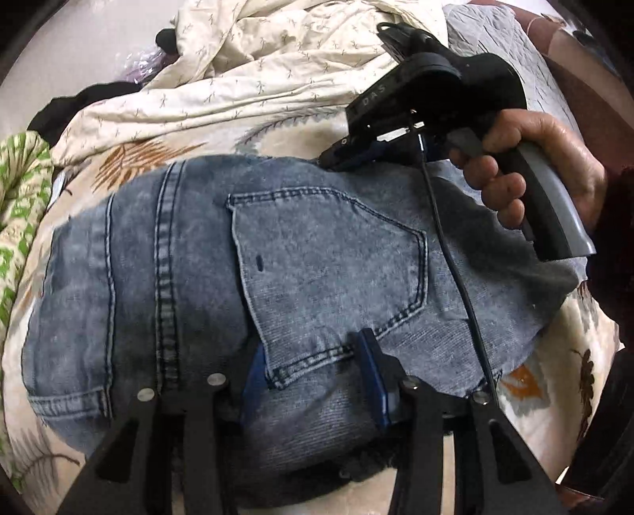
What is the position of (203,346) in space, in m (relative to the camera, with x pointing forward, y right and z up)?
(0.099, -0.050, -0.034)

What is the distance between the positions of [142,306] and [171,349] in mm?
26

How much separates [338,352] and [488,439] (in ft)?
0.254

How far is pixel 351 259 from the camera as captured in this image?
13.6 centimetres

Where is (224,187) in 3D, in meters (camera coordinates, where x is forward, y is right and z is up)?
(0.131, -0.052, 0.049)

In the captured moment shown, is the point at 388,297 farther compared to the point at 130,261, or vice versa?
the point at 388,297

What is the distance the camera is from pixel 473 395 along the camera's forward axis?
64 mm

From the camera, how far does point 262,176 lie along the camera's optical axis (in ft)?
0.470

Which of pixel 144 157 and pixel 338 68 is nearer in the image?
pixel 144 157

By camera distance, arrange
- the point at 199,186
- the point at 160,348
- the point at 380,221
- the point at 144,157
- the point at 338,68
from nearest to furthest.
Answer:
the point at 160,348 < the point at 199,186 < the point at 380,221 < the point at 144,157 < the point at 338,68

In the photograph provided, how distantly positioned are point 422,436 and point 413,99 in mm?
163

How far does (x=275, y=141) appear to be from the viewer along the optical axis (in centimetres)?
23.8

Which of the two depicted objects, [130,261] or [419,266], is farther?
[419,266]

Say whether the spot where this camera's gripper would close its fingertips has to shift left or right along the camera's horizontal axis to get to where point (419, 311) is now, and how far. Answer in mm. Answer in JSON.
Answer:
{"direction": "right", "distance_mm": 61}

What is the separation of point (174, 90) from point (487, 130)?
0.399 meters

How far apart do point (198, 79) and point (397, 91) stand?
36.1 cm

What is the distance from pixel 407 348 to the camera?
0.117 m

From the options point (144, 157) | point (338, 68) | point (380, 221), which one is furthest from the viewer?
point (338, 68)

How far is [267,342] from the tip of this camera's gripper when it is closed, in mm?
32

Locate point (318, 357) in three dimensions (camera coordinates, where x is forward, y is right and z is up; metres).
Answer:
(0.107, 0.003, -0.040)

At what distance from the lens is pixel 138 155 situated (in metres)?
0.222

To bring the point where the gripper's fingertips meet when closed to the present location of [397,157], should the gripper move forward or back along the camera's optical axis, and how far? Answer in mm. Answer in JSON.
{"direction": "forward", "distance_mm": 54}

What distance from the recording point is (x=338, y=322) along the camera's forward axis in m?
0.118

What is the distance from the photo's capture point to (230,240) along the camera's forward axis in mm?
121

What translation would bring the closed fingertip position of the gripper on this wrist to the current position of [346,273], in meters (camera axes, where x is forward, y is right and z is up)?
(0.001, 0.018, 0.033)

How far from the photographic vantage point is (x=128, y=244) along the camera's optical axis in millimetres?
99

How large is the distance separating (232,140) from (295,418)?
0.274m
